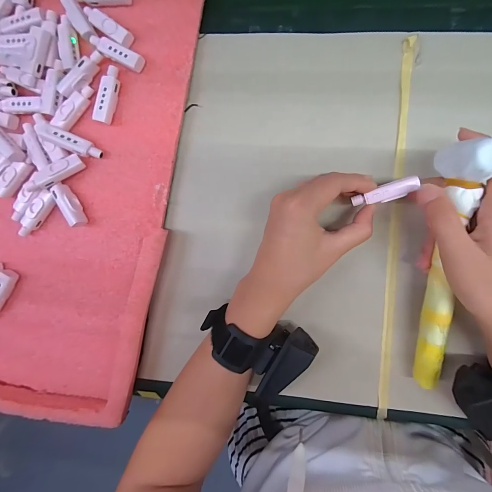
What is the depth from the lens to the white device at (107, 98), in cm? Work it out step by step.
Opposite edges: (114, 65), (101, 122)
Actual span across the line of sight ~ 5.9 cm
Span in pixels = sqrt((114 - 101)**2 + (122 - 65)**2) = 58 px
Focal length ~ 280 px
Depth = focal length * actual span / span in pixels = 280 * 5.9 / 58 = 28.5 cm
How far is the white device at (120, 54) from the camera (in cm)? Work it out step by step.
Opposite edges: (89, 38), (144, 67)
Actual span across the line of sight ~ 6.2 cm
Span in pixels = sqrt((144 - 89)**2 + (67 - 38)**2) = 62 px
Depth = focal length * actual span / span in pixels = 280 * 6.2 / 62 = 28.0 cm
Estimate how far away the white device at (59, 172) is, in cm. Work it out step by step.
Opposite edges: (26, 188), (80, 159)
Actual span across the line of sight ~ 6.2 cm
Span in pixels = sqrt((80 - 26)**2 + (188 - 159)**2) = 61 px
Depth = focal length * actual span / span in pixels = 280 * 6.2 / 61 = 28.5 cm
